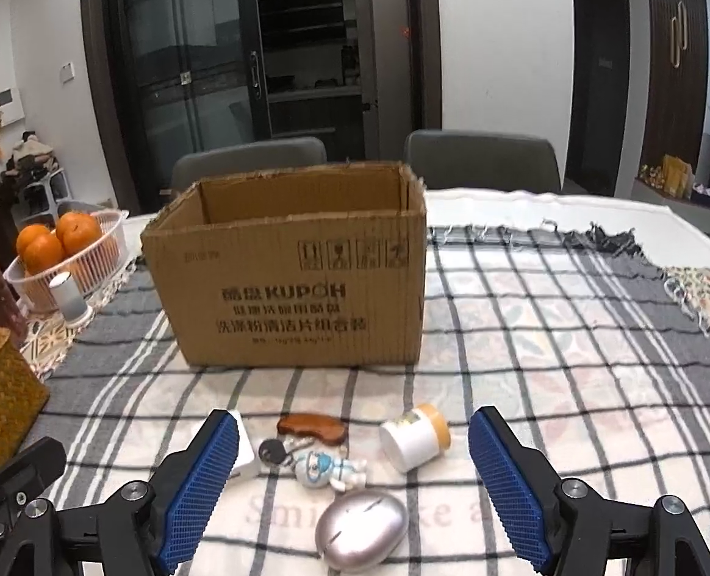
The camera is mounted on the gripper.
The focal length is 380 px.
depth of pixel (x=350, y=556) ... 18.1 cm
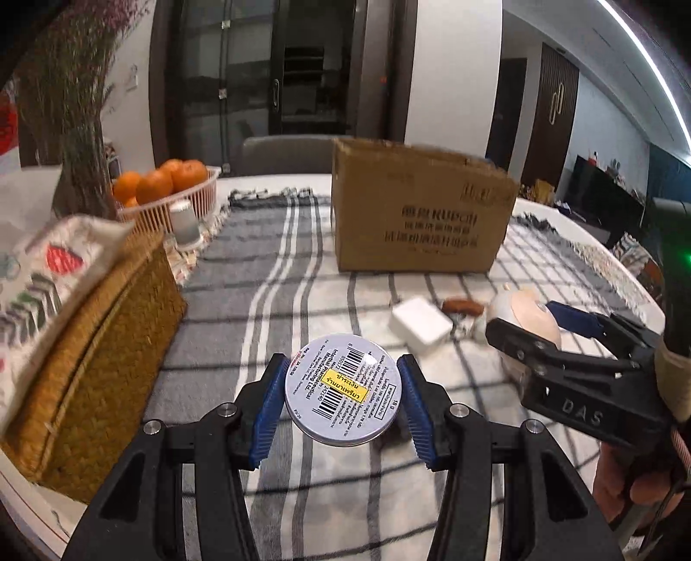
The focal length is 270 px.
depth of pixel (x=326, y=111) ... 281.9 cm
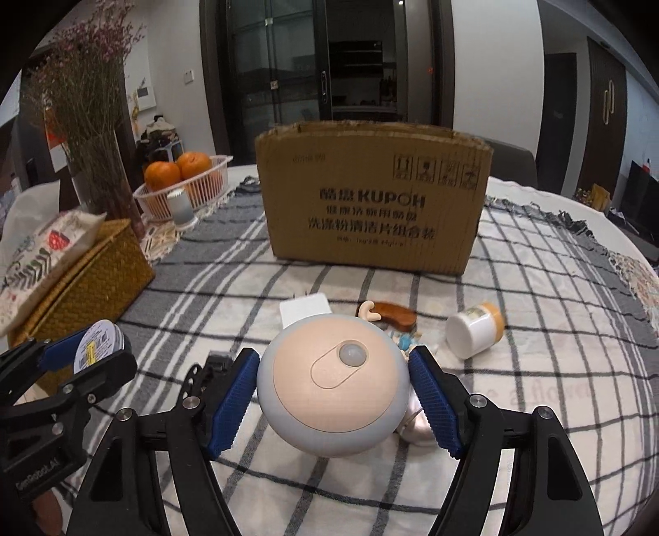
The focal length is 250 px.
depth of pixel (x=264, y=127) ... 146.1 cm
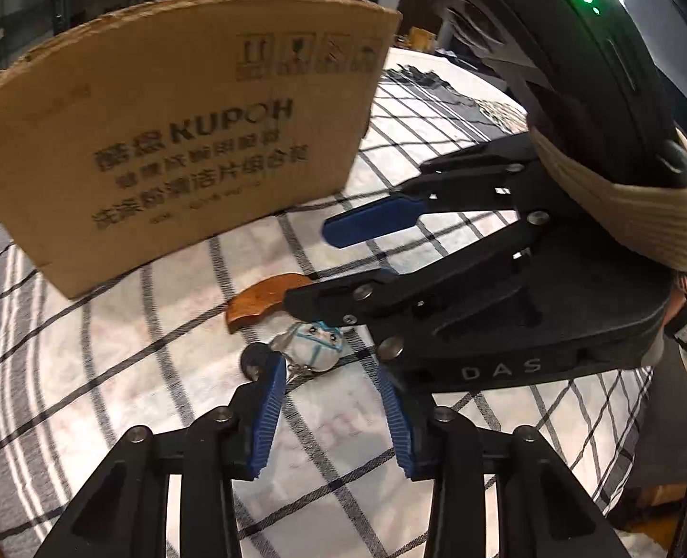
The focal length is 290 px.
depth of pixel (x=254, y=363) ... 14.5 cm
